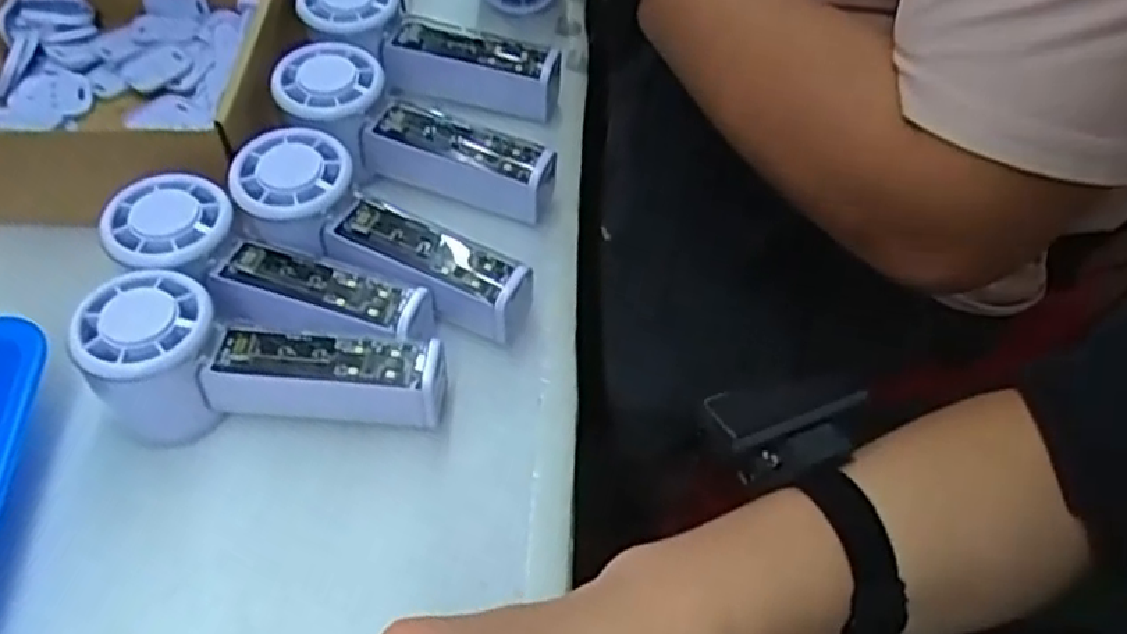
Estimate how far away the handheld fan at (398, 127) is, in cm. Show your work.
Opposite edges: (274, 68), (543, 209)
True size ≈ 16.2 cm
Apparent size = √((543 − 274)² + (209 − 68)²) = 304 px
Focal length ≈ 920 px
Distance from the camera = focal length × true size ÷ apparent size = 920 × 16.2 ÷ 304 = 49.0 cm
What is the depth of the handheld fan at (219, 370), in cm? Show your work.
Opposite edges: (70, 356), (444, 356)
True size ≈ 16.3 cm
Apparent size = 444 − 70 = 374 px
Distance from the camera = focal length × true size ÷ apparent size = 920 × 16.3 ÷ 374 = 40.1 cm
